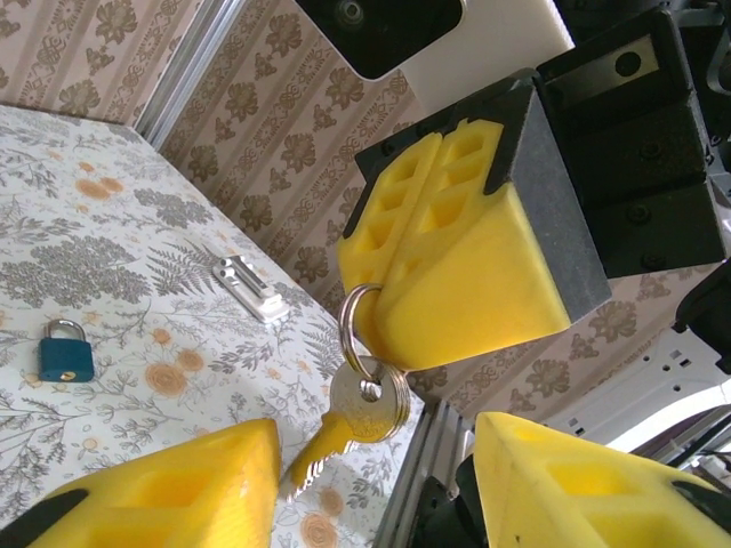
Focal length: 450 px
Question: Determine whether the gripper lies to the right or left of the small teal padlock in image coordinates.
Answer: Right.

Question: hey, quick one: if someone slid the small teal padlock over to the key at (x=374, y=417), would it be getting closer to the camera or farther from it?
Answer: Closer.

Question: Which way must the small teal padlock move to reach the key, left or right?
Answer: Right.

